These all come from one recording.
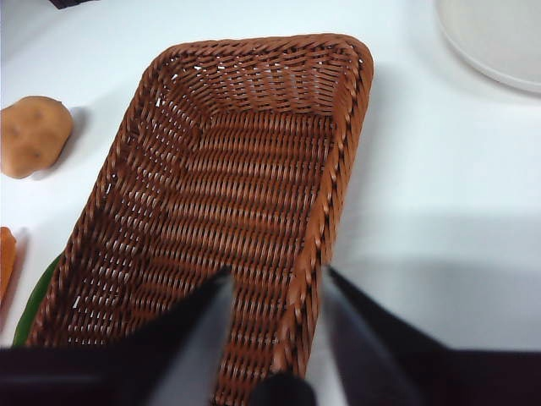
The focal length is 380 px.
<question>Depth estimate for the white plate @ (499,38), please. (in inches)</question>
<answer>It's roughly 11.8 inches from the lens.</answer>
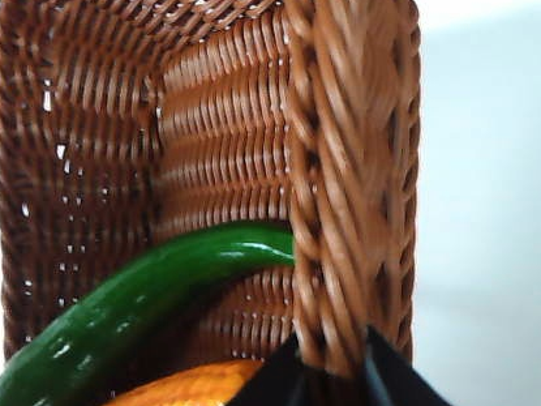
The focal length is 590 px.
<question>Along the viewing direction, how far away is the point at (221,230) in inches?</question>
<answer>8.2 inches or so.</answer>
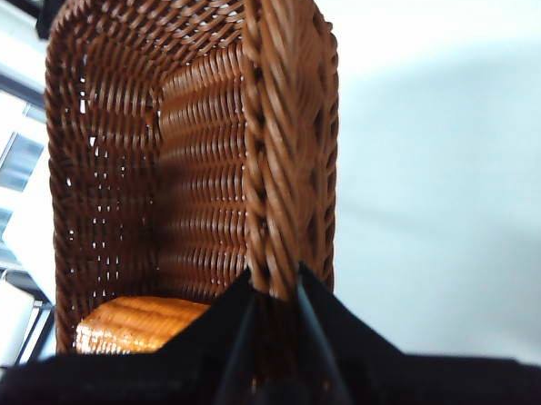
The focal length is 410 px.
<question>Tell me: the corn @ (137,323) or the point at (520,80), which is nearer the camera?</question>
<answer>It looks like the corn @ (137,323) is nearer.</answer>
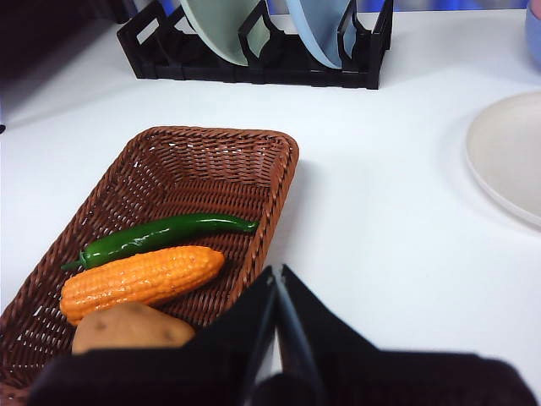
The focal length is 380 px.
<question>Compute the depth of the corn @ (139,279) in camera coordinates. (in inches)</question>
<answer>About 12.4 inches from the camera.</answer>
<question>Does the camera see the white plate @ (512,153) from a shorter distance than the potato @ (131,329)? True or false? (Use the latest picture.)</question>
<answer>False.</answer>
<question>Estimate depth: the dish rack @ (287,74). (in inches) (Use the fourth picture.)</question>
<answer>Approximately 22.7 inches.</answer>
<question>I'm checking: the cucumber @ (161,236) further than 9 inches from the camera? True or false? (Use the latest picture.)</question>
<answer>True.</answer>
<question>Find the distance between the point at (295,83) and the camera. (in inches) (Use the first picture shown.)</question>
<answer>I'd estimate 12.2 inches.</answer>
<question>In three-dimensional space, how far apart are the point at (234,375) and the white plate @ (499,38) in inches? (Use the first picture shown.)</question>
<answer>Roughly 12.7 inches.</answer>
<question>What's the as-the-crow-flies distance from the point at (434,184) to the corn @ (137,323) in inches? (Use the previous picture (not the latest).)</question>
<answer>My estimate is 9.2 inches.</answer>
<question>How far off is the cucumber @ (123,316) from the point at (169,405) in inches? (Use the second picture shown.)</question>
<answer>Just about 1.6 inches.</answer>
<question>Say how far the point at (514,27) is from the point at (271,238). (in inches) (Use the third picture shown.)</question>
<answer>I get 12.3 inches.</answer>
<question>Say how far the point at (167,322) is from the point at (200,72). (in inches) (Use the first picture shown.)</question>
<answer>Around 11.2 inches, point to point.</answer>
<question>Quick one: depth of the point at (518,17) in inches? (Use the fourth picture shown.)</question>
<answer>Its depth is about 23.9 inches.</answer>
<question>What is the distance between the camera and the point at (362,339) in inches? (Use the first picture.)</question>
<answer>Close to 3.5 inches.</answer>
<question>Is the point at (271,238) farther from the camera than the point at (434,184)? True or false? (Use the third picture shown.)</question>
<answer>False.</answer>
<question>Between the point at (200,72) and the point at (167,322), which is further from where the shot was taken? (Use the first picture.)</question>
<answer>It would be the point at (200,72).</answer>
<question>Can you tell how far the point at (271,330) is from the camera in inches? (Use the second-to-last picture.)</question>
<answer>I'd say 4.4 inches.</answer>
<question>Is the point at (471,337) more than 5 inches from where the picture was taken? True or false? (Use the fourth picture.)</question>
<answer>True.</answer>
